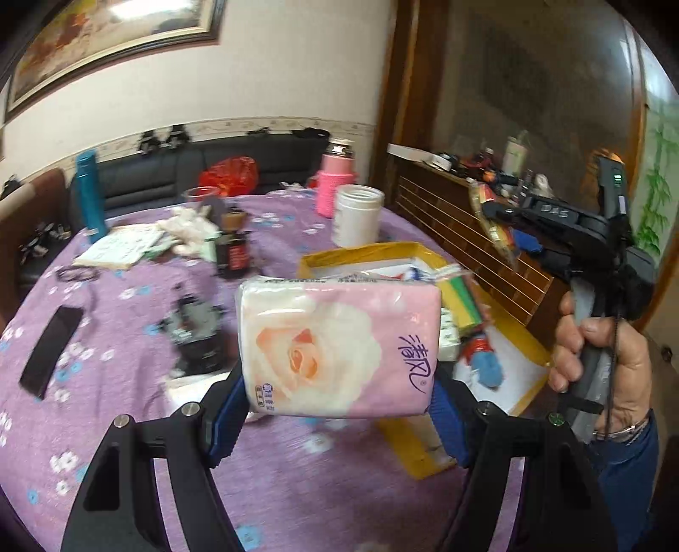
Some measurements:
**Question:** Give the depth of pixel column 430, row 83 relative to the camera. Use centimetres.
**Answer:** The camera is 113.3cm from pixel column 430, row 83.

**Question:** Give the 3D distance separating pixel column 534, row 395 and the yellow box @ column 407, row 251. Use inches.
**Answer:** ~12.6in

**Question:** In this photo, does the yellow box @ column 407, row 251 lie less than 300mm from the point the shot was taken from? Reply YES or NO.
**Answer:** NO.

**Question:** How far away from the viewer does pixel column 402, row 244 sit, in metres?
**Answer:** It's about 0.442m away.

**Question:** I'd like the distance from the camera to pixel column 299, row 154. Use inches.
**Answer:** Roughly 57.4in from the viewpoint.

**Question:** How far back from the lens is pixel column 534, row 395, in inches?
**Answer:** Estimated at 8.1in.

